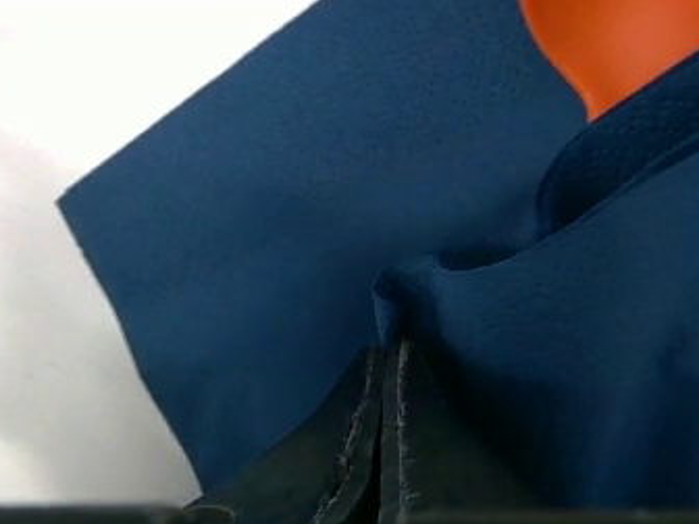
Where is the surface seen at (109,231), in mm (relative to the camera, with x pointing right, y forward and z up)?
(-58, 207, 7)

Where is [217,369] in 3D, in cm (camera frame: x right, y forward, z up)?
(-3.0, 19.6, -2.5)

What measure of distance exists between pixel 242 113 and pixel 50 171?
67mm

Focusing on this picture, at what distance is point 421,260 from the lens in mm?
147

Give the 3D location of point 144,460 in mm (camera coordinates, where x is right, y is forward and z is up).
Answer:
(-55, 227, -53)

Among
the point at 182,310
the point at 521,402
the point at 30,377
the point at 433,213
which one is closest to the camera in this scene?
the point at 521,402

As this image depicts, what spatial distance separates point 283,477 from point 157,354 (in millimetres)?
126

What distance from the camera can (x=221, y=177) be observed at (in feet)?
0.599

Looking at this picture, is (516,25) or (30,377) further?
(30,377)

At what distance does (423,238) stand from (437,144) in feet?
0.060

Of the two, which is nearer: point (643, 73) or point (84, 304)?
point (643, 73)

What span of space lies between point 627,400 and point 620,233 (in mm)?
29

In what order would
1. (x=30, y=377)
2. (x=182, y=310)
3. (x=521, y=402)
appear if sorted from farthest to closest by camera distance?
(x=30, y=377) > (x=182, y=310) > (x=521, y=402)

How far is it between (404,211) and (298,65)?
36 millimetres

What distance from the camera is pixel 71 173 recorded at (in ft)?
0.692

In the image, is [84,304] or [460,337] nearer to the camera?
[460,337]

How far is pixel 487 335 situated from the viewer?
134mm

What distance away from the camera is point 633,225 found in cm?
12.0

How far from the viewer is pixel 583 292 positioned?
12.6cm

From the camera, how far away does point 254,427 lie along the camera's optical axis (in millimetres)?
193

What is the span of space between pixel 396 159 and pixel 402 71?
16 mm

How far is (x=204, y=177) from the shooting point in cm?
18.5

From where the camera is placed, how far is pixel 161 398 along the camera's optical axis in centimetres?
21.2
